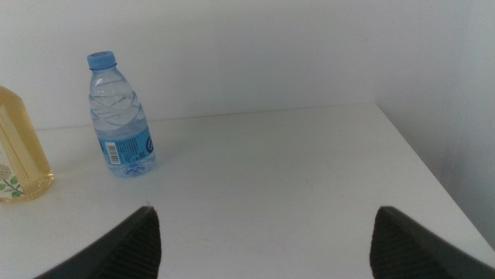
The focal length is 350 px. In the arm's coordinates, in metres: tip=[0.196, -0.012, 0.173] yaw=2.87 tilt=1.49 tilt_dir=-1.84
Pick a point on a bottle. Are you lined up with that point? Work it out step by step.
Bottle: at (117, 112)
Where the gripper would land if lowered vertically: below the picture
Gap right in the picture ≈ -0.175 m
Gap up in the picture ≈ 0.320 m
Picture right, in the arm's axes = (cos(yaw), sin(yaw)) = (cos(2.87), sin(2.87)) = (-0.963, 0.268)
Picture up, in the arm's axes = (-sin(yaw), cos(yaw)) = (-0.268, -0.963)
Move = gap right × picture right + gap up × picture up = -0.175 × (-0.963, 0.268) + 0.320 × (-0.268, -0.963) = (0.083, -0.355) m
Target = tip + move = (0.196, -0.012) + (0.083, -0.355) = (0.279, -0.367) m
Distance to move = √(0.083² + (-0.355)²) = 0.365 m
Lined up (within 0.02 m)? 0.365 ≥ 0.02, so no
